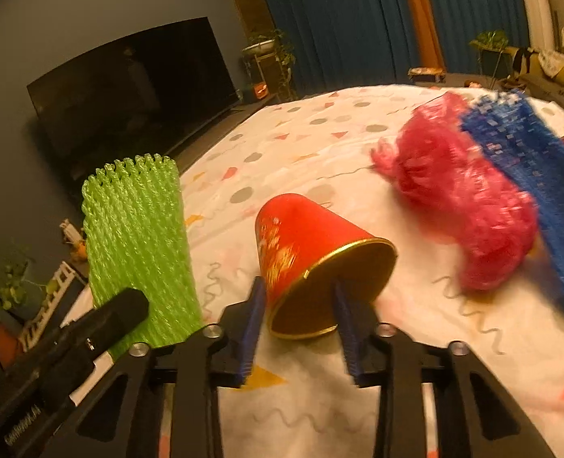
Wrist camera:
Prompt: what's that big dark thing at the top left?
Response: It's a black flat-screen TV, and the screen looks off.

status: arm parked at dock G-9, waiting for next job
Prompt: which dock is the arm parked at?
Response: The arm is parked at dock G-9.

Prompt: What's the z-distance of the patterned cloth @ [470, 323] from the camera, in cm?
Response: Approx. 11.0 centimetres

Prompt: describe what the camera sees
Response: A black gripper is reaching over a patterned tablecloth with a red and gold cup on its side, some green bubble wrap, a crumpled pink plastic bag and something blue, with a TV and curtains behind.

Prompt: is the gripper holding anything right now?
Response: No, nothing in its grip.

